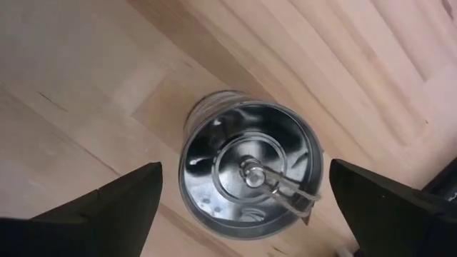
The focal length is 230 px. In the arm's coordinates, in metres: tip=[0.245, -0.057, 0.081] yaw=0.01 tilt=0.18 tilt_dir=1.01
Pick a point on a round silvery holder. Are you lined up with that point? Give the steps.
Round silvery holder: at (246, 171)
Where the gripper would land: (245, 162)
Error right in the picture ≈ 0.000 m
Error up in the picture ≈ -0.005 m
Picture right, in the arm's axes = (cos(yaw), sin(yaw)) = (cos(0.01), sin(0.01)) = (1.000, 0.010)
Picture up, in the arm's axes = (-sin(yaw), cos(yaw)) = (-0.010, 1.000)
Move = error right × picture right + error up × picture up = 0.000 × (1.000, 0.010) + (-0.005) × (-0.010, 1.000) = (0.000, -0.005) m
Target = tip + move = (0.245, -0.057) + (0.000, -0.005) = (0.245, -0.062) m
Length of the move = √(0.000² + (-0.005)²) = 0.005 m
Lined up (within 0.02 m)? 0.005 < 0.02, so yes
